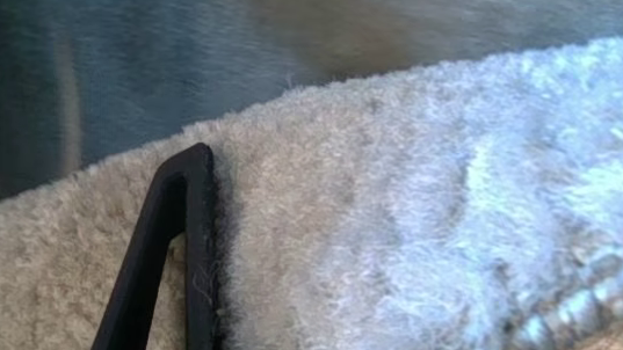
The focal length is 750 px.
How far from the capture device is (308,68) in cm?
27.5

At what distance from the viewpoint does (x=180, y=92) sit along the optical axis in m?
0.33

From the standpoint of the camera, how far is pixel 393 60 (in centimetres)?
25.0

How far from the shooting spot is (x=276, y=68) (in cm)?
28.5
